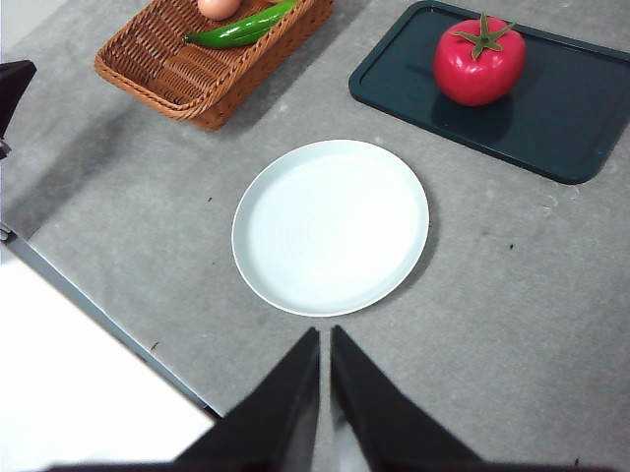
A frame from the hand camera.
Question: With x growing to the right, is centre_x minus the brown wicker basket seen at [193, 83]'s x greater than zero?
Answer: Yes.

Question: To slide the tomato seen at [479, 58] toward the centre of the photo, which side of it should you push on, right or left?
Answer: Right.

